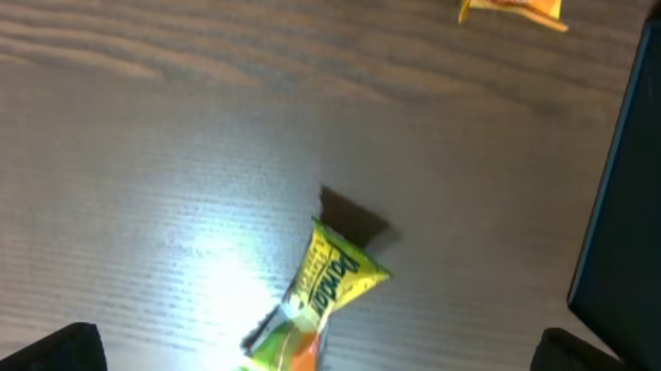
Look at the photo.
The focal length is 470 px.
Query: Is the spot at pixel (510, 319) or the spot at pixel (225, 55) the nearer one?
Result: the spot at pixel (225, 55)
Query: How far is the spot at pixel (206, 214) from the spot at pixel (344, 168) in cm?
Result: 9.1 centimetres
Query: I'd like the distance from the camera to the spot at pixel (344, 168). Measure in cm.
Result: 28.6 centimetres
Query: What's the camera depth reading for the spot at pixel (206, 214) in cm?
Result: 29.0 centimetres
